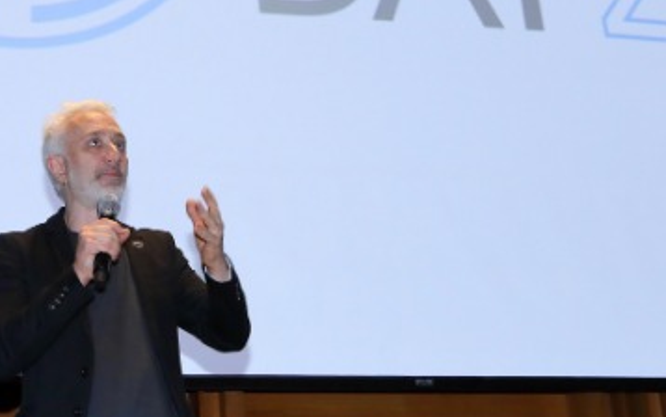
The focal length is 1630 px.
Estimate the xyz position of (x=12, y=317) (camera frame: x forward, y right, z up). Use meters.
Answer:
(2.48, -0.49, -0.17)

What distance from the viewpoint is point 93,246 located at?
235 centimetres

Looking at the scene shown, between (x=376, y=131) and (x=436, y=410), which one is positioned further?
(x=436, y=410)

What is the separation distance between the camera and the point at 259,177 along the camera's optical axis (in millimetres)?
3534

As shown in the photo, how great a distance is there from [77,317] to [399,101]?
52.6 inches

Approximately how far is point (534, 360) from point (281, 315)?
57cm

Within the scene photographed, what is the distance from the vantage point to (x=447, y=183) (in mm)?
3685

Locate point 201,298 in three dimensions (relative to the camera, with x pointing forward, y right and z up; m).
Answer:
(2.75, -0.22, -0.15)

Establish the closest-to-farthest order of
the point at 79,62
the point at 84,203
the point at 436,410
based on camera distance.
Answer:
the point at 84,203
the point at 79,62
the point at 436,410

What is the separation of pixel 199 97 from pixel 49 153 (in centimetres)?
84

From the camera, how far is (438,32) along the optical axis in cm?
381

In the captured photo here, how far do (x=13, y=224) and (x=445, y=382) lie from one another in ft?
3.21

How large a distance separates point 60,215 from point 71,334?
0.27m

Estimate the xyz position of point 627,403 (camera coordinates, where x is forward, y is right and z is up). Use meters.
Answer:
(4.50, 0.80, -0.53)

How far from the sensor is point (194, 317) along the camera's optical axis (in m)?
2.76

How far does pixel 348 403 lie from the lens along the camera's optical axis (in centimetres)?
433

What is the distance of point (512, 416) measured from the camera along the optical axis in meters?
4.49

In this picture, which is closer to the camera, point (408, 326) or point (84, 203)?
point (84, 203)

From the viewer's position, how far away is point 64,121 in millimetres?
2734

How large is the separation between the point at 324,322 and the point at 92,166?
0.97 meters

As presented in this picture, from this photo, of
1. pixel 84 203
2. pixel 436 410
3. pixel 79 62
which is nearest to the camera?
pixel 84 203

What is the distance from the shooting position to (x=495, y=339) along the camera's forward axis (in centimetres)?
360

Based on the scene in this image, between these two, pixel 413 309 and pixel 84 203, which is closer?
pixel 84 203
